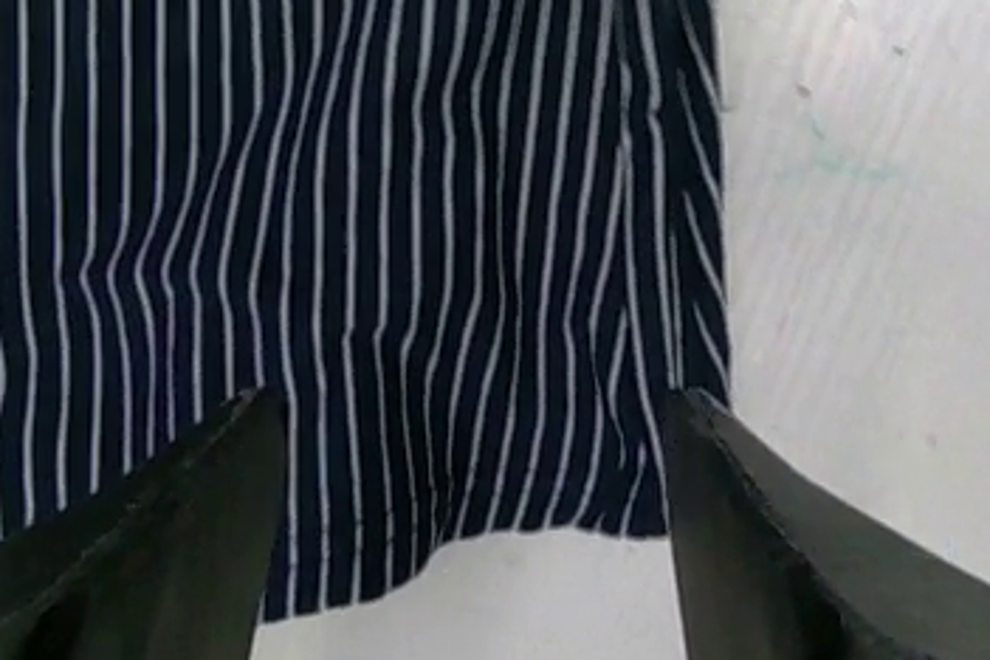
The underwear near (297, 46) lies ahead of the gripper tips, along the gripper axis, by 9.4 cm.
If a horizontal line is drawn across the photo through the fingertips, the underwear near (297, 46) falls above it.
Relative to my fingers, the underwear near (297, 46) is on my left.
